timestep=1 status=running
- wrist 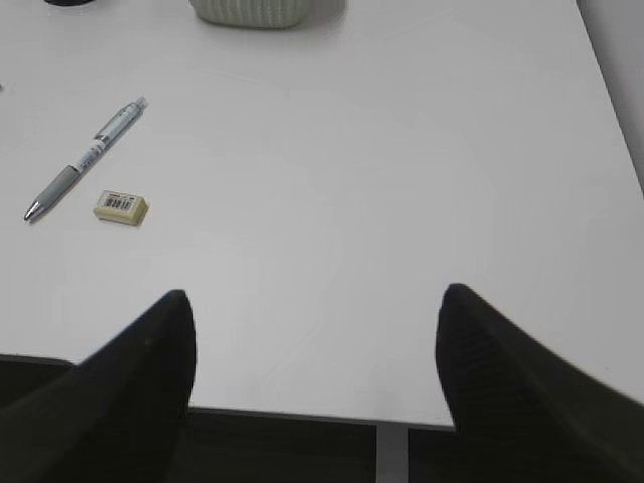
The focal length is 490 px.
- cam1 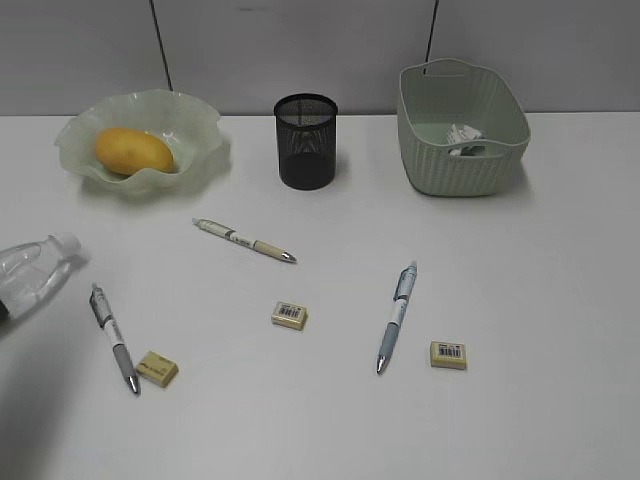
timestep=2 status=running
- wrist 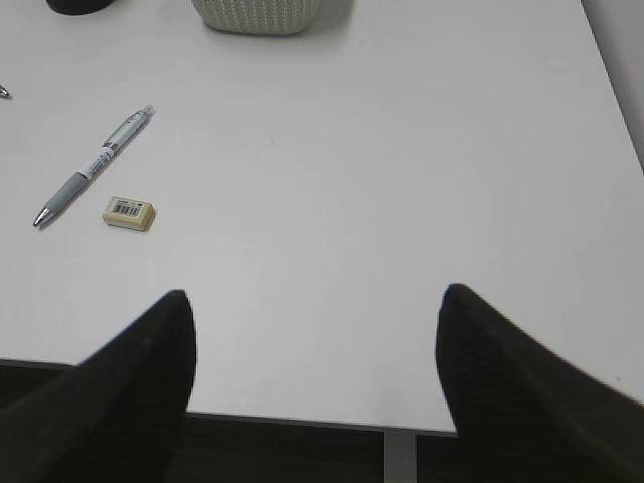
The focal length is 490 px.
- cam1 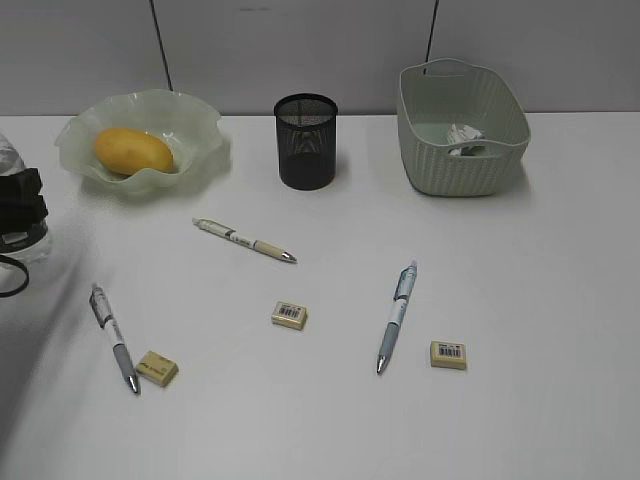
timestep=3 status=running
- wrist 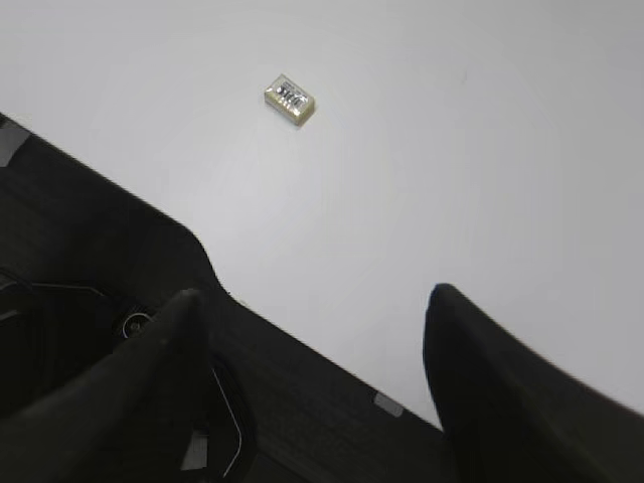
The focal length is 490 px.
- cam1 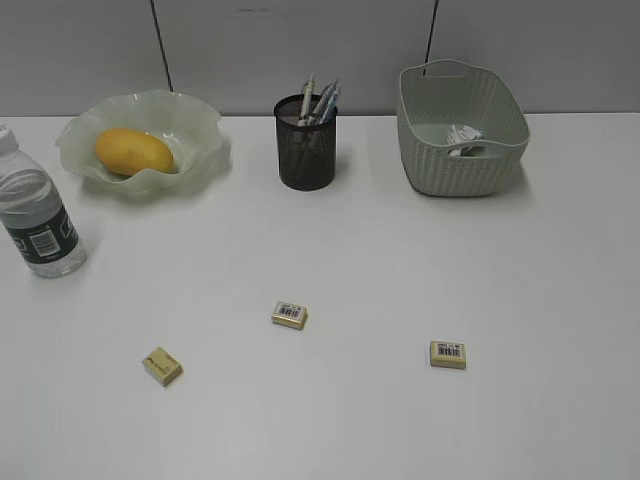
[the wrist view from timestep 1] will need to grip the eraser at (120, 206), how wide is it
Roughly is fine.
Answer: 1 inch
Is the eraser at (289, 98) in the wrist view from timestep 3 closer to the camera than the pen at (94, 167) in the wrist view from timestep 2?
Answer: Yep
